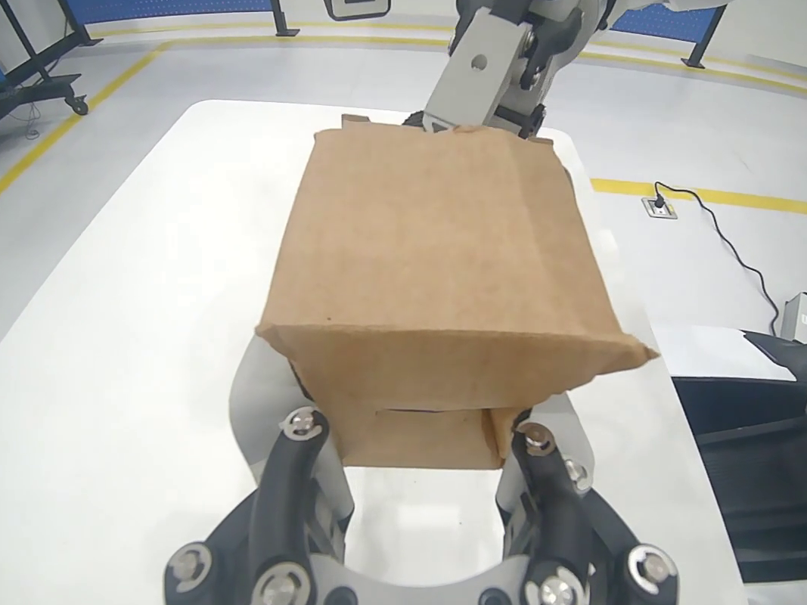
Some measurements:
**width of the cardboard located at (439, 290)? Give it in cm. Leave out the unit.**
8.6

**distance camera the cardboard located at (439, 290)
Give it in cm. Leave out the unit.**
7.7

